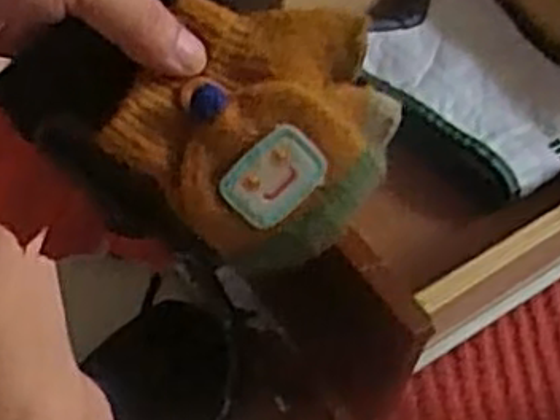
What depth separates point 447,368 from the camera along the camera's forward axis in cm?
70.2

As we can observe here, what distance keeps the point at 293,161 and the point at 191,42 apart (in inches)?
2.06

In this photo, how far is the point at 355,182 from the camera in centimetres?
35.0

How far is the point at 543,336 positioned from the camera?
718mm

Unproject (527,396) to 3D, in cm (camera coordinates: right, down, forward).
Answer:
(16.6, 12.5, 71.3)

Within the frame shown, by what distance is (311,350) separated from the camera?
2.328ft

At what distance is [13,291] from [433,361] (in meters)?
0.32

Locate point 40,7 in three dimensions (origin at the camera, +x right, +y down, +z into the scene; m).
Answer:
(-0.075, -0.064, 0.318)

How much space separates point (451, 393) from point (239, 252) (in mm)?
384

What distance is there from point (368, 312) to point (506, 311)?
0.296 feet

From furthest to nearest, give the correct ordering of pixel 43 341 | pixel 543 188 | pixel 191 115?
pixel 543 188, pixel 43 341, pixel 191 115

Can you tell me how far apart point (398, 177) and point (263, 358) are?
16.7 centimetres

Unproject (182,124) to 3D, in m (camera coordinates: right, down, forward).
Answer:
(-0.032, -0.028, 0.340)

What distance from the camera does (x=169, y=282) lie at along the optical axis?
2.330 feet

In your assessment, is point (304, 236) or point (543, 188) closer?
point (304, 236)

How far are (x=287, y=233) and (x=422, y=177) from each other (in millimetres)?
417

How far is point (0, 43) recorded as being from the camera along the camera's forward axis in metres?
0.35

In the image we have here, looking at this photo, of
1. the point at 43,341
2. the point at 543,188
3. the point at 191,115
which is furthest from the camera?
the point at 543,188

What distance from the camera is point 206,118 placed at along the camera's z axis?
339 millimetres

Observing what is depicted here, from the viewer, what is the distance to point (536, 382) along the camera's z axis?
2.348ft

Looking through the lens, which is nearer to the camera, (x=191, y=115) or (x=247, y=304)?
(x=191, y=115)

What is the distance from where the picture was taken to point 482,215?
729mm

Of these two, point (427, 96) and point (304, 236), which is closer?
point (304, 236)
